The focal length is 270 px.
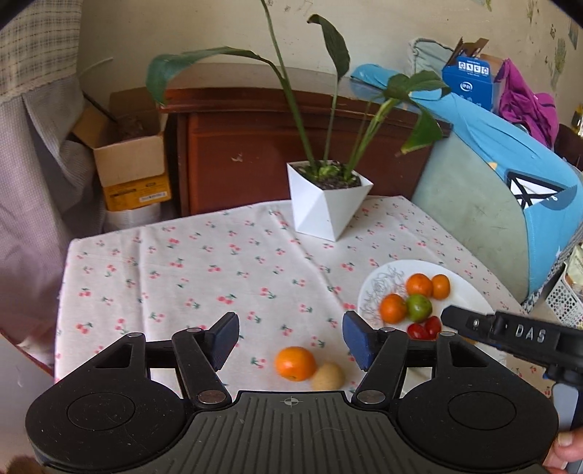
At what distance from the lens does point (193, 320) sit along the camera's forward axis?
23.7 centimetres

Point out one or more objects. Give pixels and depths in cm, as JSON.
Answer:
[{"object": "pale yellow fruit", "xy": [328, 376], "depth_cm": 19.7}, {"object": "red-brown wooden cabinet", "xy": [254, 145], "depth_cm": 32.5}, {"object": "cardboard box", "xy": [131, 160], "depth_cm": 36.9}, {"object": "plate", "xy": [463, 287], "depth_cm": 31.1}, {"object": "leafy plant", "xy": [328, 198], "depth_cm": 30.7}]

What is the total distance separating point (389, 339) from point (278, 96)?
0.928 ft

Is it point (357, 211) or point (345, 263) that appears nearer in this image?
point (345, 263)

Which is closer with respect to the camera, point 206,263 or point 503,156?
point 206,263

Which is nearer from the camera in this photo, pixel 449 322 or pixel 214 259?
pixel 449 322

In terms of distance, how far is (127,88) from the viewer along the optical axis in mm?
481

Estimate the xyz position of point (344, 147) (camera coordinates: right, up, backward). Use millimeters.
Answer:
(77, 156, -381)

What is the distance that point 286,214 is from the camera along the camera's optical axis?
1.292 feet

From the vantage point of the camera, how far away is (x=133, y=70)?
1.511 ft

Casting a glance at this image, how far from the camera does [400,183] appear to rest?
48.9 centimetres

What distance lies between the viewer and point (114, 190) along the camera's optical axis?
0.398 m

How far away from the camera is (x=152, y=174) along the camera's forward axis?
0.401 meters

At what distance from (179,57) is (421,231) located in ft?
1.376

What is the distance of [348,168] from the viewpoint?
0.326 metres

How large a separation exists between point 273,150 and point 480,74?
510 millimetres

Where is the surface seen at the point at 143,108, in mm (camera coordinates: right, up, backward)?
(-367, 354, -529)

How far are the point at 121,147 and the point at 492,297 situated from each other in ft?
2.014
